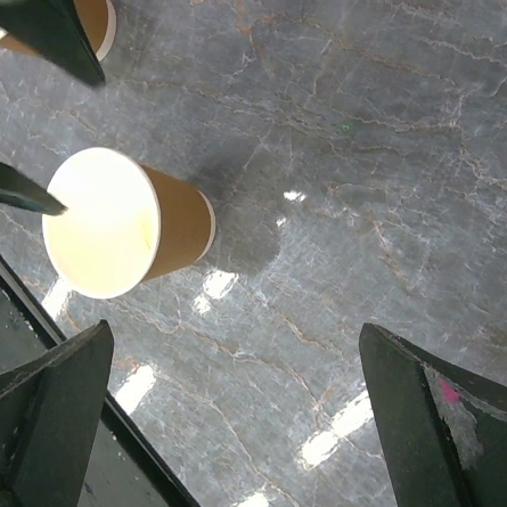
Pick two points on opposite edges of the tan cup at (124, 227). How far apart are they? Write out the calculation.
Real size ≈ 8.2 cm
Opposite edges: (94, 296), (150, 169)
Size in the image = √((150 − 94)² + (296 − 169)²) = 139 px
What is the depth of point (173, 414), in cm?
36.1
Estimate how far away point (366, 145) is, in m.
0.280
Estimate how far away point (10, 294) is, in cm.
43.7
